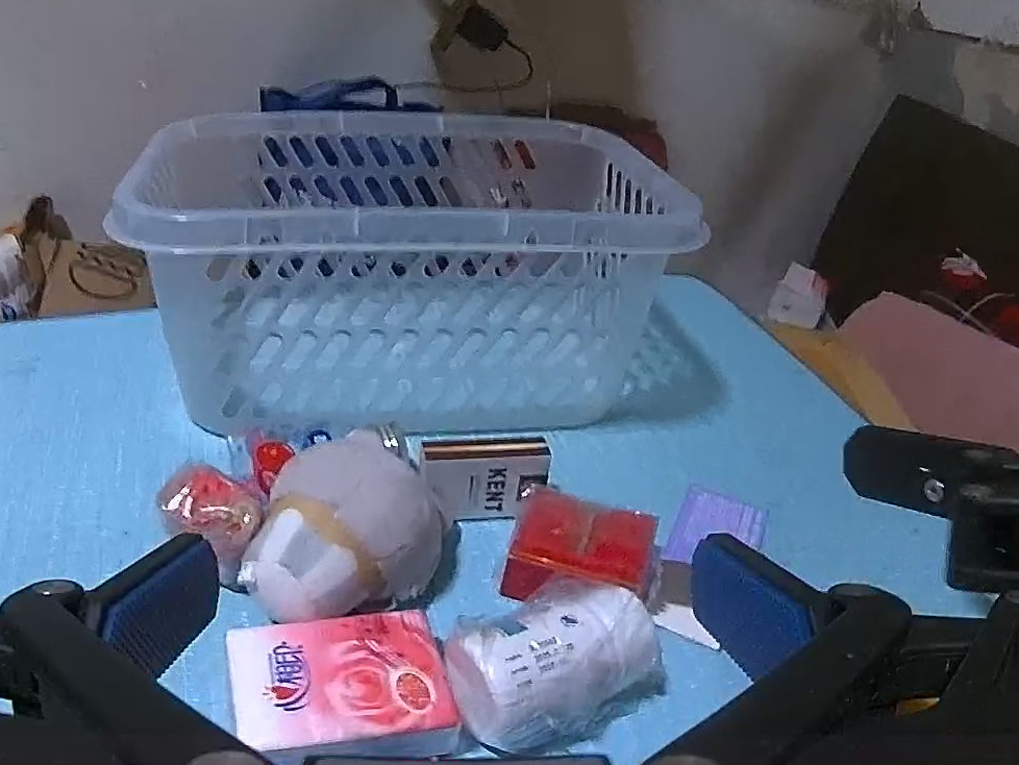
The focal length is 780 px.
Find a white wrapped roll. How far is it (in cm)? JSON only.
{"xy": [551, 651], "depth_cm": 23.7}
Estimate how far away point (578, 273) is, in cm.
35.3
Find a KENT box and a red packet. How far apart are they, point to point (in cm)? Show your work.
KENT box: pixel (483, 476), depth ≈ 33.3 cm
Red packet: pixel (582, 544), depth ≈ 30.6 cm
Gap across the image ≈ 4.6 cm
Depth gap = 33.3 - 30.6 = 2.7 cm
Straight-line distance = sqrt(gap across the image^2 + depth gap^2) = sqrt(4.6^2 + 2.7^2) = 5.3 cm
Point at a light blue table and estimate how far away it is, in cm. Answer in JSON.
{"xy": [35, 440], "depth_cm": 36.4}
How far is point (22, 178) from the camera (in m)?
1.003
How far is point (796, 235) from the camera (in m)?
1.359
